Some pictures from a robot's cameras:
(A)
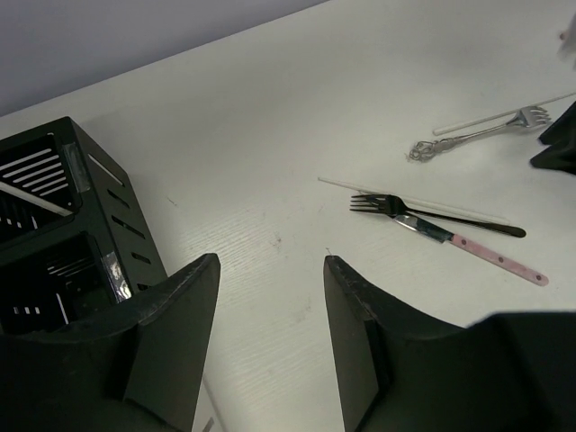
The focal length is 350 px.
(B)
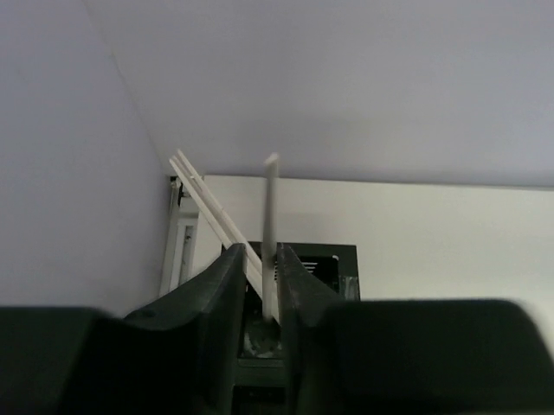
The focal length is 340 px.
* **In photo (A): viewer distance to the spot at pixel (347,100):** 45.1 centimeters.
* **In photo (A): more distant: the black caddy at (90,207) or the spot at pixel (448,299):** The spot at pixel (448,299).
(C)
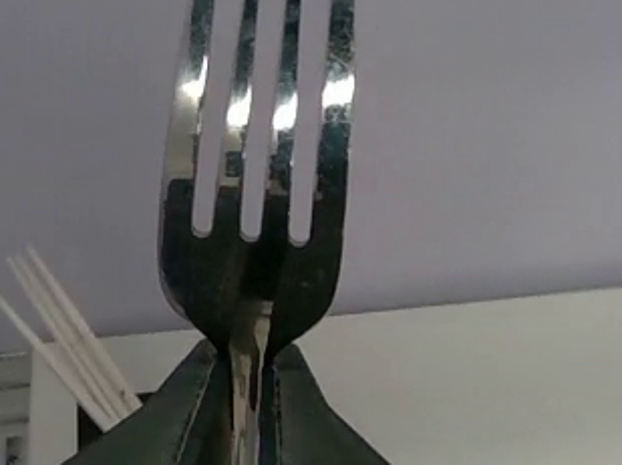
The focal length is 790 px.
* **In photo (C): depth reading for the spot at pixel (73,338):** 36.8 centimeters.
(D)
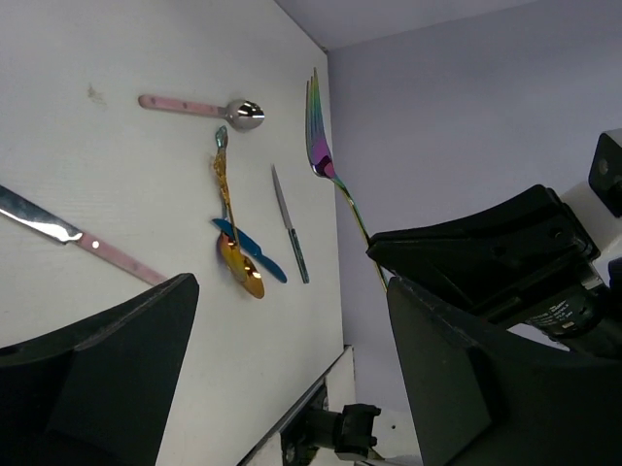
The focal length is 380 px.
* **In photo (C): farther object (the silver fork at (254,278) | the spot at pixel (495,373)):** The spot at pixel (495,373).
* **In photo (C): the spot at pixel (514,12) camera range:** 45.0 centimeters.
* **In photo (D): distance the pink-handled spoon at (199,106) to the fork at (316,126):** 27.7 centimeters.
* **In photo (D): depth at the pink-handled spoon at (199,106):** 44.8 centimeters.
